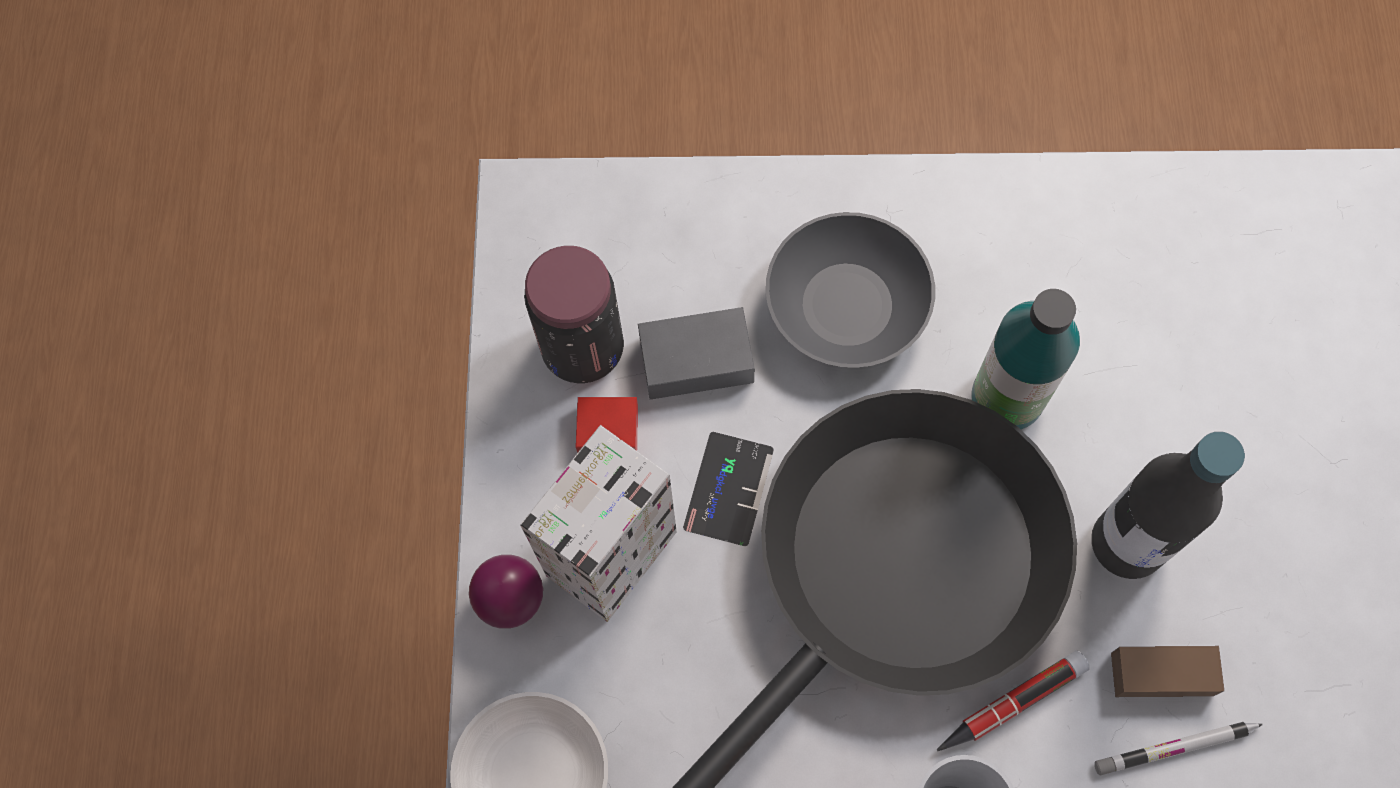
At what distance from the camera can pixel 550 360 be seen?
118.9 cm

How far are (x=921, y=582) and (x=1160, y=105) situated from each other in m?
1.398

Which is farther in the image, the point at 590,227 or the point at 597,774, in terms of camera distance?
the point at 590,227

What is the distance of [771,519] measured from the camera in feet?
3.746

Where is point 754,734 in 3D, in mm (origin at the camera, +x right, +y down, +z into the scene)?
(39, 246, 1069)

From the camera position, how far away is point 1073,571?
1117 mm

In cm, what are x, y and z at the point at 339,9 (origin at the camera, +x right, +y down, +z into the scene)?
(-58.0, -61.9, 238.5)

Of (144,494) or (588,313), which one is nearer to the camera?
(588,313)

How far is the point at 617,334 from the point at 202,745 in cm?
113.7

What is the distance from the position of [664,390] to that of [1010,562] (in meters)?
0.307

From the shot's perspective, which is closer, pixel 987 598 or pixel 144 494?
pixel 987 598

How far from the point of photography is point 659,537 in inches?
44.54

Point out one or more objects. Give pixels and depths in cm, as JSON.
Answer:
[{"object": "pan", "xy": [907, 554], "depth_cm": 116.6}]

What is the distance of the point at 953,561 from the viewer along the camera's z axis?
3.817ft

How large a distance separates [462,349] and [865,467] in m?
1.109

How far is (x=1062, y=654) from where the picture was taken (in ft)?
3.744

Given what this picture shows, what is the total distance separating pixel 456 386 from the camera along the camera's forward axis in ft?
7.092

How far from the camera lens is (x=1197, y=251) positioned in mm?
1255
